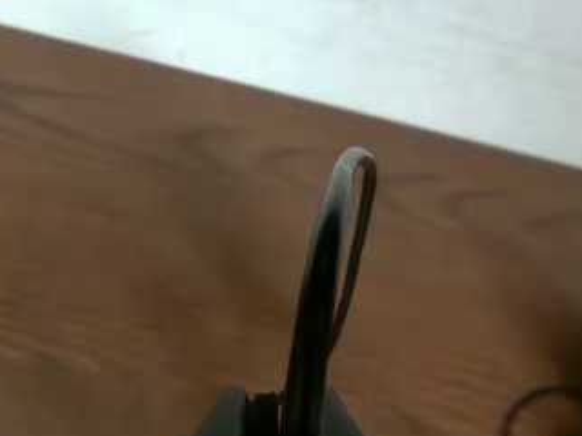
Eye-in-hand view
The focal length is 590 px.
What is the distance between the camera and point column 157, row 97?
24.7 in or so.

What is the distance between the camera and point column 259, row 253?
21.8 in or so.

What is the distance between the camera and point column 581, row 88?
24.9 in or so.

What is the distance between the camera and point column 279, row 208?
23.1 in or so.

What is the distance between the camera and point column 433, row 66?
24.6 in or so.

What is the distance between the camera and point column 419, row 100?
26.3 in or so.

